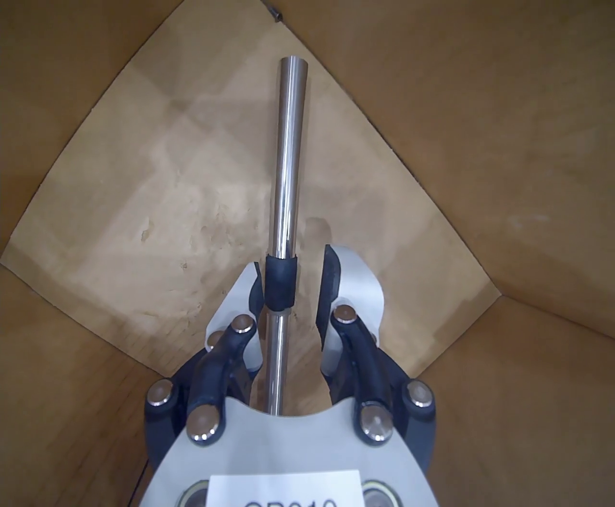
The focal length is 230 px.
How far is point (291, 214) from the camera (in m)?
0.14
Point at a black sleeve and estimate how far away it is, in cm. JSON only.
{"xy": [280, 283], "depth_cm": 14.3}
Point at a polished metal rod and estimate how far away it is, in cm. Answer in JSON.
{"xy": [288, 158], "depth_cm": 13.1}
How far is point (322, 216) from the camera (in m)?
0.15
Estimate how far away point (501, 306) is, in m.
0.19
